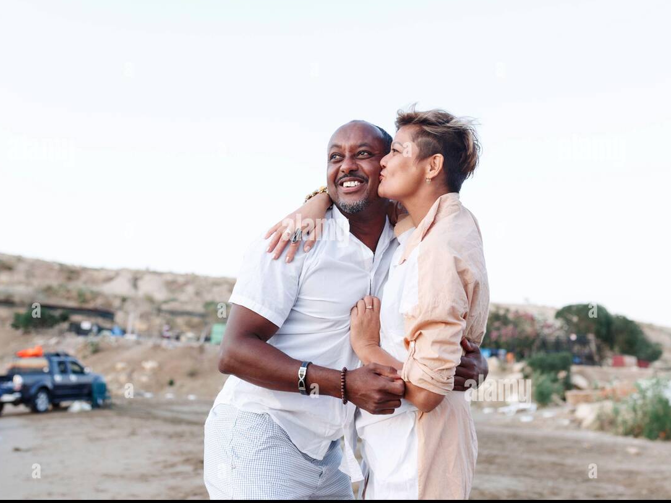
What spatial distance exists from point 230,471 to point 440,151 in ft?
5.09

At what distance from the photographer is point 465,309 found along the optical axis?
246cm

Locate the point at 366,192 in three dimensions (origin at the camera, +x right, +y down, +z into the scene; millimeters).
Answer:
(142, -272, 3198)

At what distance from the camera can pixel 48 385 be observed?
54.0 feet

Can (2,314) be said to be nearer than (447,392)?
No

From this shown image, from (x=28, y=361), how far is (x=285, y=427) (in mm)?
15072

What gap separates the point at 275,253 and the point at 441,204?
2.35ft

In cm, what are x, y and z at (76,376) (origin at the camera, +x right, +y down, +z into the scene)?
(-648, 314, 1716)

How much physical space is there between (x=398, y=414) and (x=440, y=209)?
0.81m

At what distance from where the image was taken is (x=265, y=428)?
2788 mm

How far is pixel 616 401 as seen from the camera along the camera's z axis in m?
18.0

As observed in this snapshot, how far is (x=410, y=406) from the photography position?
2606 mm

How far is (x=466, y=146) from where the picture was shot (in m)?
2.93

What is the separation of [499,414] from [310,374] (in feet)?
59.2

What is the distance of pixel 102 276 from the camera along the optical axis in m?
52.5

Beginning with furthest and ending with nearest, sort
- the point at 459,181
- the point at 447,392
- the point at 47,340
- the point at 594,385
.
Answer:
the point at 47,340 > the point at 594,385 > the point at 459,181 > the point at 447,392

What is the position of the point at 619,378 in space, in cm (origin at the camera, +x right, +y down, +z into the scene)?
(1018, 455, 2505)

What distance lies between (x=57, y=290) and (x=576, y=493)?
38807 millimetres

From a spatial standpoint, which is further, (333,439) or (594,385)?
(594,385)

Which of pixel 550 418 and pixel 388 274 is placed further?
pixel 550 418

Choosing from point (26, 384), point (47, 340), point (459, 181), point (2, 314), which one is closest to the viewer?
point (459, 181)

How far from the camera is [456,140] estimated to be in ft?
9.52

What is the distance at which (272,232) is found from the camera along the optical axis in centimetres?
307
